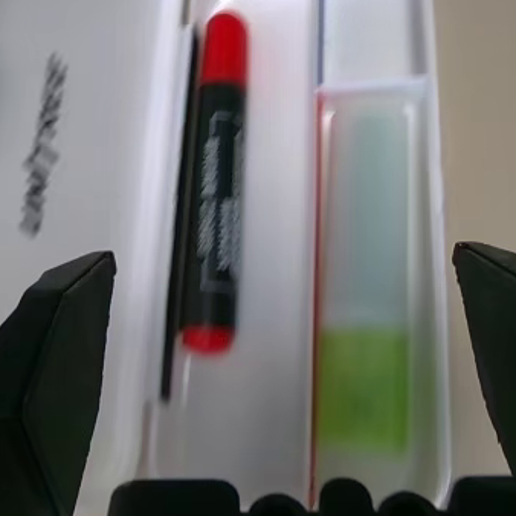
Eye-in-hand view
- I'd like the distance from the camera to the marker. A rough figure will do.
- Roughly 8 inches
